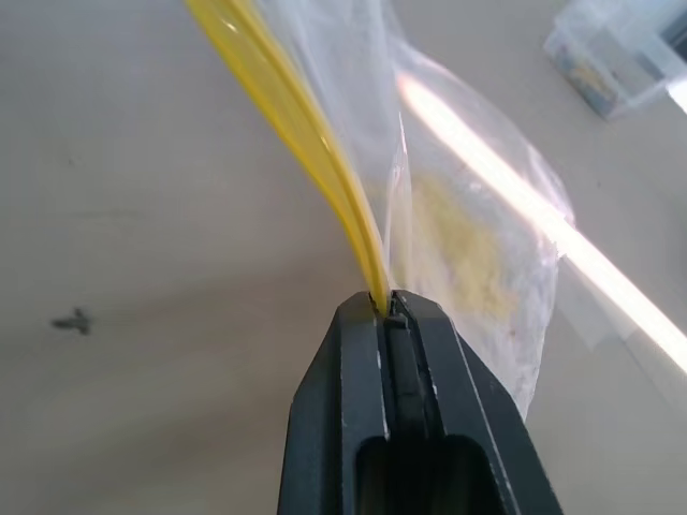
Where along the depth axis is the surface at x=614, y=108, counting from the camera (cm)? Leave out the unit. 36.6
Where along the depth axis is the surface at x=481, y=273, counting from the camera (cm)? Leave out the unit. 17.2
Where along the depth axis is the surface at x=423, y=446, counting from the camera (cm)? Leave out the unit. 6.0
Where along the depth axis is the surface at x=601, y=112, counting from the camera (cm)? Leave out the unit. 37.0
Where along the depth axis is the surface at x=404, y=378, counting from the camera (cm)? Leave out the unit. 6.6
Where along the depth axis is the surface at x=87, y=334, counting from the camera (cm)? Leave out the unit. 12.4
